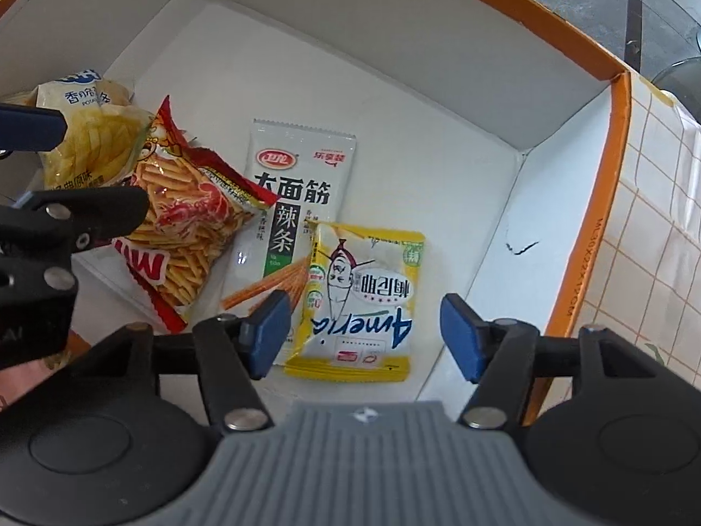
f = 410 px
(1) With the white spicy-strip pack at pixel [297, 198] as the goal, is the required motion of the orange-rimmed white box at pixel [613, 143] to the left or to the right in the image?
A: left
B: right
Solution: A: left
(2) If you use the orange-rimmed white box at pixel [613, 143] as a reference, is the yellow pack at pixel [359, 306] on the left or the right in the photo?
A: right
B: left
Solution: B: left
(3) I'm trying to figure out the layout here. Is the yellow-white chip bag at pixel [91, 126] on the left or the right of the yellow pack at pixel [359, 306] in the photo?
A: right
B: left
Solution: B: left
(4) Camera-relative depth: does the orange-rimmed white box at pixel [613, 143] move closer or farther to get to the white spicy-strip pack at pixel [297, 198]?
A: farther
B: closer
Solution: A: farther
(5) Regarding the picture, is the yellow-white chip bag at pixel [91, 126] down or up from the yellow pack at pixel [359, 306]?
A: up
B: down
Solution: A: up
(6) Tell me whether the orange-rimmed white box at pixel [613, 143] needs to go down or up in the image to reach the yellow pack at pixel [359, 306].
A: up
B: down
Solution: B: down
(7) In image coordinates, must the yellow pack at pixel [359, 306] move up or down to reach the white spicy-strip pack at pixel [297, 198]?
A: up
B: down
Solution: A: up
